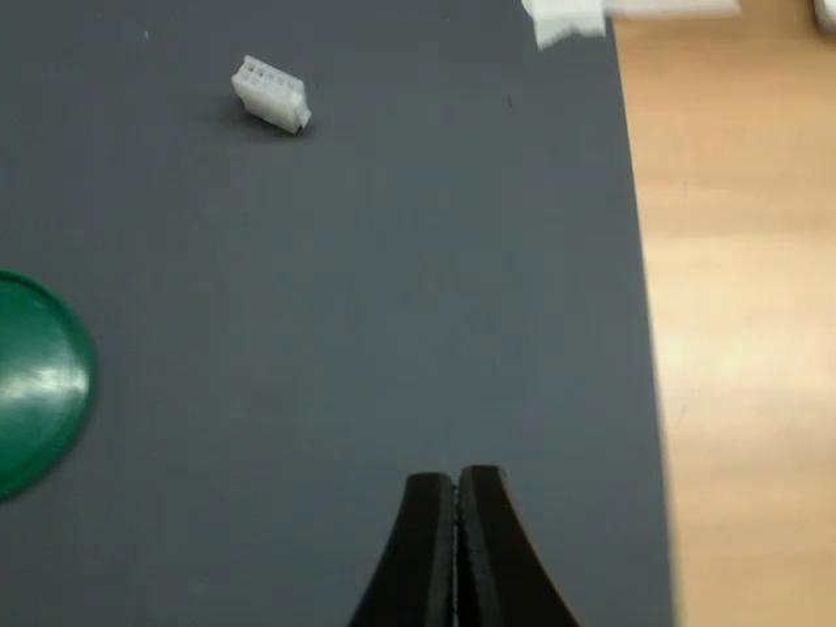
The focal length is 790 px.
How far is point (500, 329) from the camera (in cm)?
30.5
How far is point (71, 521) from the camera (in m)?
0.280
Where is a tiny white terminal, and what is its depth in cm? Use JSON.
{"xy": [272, 97], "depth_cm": 30.5}
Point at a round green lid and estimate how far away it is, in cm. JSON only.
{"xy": [34, 383], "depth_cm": 28.3}
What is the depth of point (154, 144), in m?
0.324
